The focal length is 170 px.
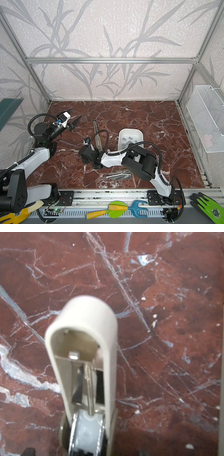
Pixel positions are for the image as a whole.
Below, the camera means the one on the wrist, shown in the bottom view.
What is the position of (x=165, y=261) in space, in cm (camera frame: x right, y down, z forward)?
(3.9, -5.7, 14.4)

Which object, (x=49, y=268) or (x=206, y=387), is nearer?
(x=206, y=387)

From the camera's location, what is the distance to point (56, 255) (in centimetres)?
15.9

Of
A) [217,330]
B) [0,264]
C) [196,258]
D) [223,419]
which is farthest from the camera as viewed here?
[0,264]

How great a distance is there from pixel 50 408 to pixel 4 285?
0.390ft

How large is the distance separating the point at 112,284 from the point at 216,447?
0.119m

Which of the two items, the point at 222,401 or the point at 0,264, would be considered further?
the point at 0,264

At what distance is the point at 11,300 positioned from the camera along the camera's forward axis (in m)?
0.147

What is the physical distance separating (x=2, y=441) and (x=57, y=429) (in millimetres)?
41

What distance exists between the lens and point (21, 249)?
0.550ft

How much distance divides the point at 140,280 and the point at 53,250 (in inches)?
3.43

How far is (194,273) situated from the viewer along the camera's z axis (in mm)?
138

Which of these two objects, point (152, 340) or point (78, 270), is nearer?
point (152, 340)

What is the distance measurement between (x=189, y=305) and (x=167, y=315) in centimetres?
1.5

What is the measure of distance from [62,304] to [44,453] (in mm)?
103

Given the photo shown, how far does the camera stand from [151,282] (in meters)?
0.139

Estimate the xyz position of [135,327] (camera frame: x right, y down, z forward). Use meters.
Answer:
(0.015, -0.010, 0.127)

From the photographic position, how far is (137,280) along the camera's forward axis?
0.141m

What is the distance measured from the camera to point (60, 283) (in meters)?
0.148

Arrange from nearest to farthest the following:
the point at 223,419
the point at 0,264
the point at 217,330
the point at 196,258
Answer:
1. the point at 223,419
2. the point at 217,330
3. the point at 196,258
4. the point at 0,264

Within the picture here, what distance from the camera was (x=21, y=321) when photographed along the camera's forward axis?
0.453 ft

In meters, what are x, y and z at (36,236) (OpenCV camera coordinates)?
(-0.077, -0.101, 0.172)

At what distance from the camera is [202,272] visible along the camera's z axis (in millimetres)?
138
